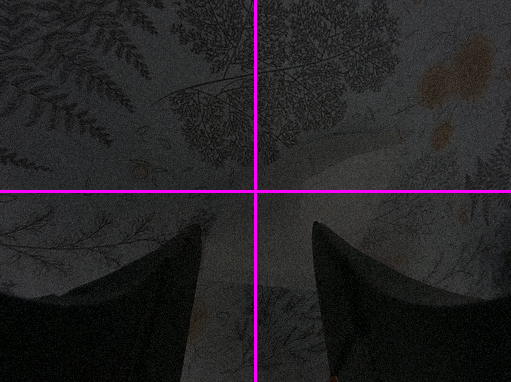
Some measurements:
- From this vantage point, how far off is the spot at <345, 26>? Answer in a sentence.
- The scene depth at the spot at <345, 26> is 186 mm.
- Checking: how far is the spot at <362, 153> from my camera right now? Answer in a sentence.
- From where the picture was taken, the spot at <362, 153> is about 174 mm away.
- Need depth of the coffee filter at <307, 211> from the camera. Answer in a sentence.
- The estimated depth of the coffee filter at <307, 211> from the camera is 181 mm.
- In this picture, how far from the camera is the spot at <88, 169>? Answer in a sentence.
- The spot at <88, 169> sits 149 mm from the camera.
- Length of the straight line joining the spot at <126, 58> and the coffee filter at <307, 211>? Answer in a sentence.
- Measured point to point, the spot at <126, 58> and the coffee filter at <307, 211> are 121 mm apart.
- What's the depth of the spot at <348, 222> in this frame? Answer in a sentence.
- The spot at <348, 222> appears at a camera distance of 197 mm.
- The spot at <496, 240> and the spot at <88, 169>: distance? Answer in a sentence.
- A straight line from the spot at <496, 240> to the spot at <88, 169> would be 360 mm long.
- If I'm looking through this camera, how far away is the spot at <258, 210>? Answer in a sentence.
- The distance from the camera to the spot at <258, 210> is 176 mm.
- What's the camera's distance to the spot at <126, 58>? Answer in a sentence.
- The picture puts the spot at <126, 58> at a depth of 145 mm.
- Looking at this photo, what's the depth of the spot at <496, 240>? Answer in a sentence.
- The depth of the spot at <496, 240> is 307 mm.
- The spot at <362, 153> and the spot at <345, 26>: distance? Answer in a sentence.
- Measured in 3D, the distance from the spot at <362, 153> to the spot at <345, 26> is 79 mm.
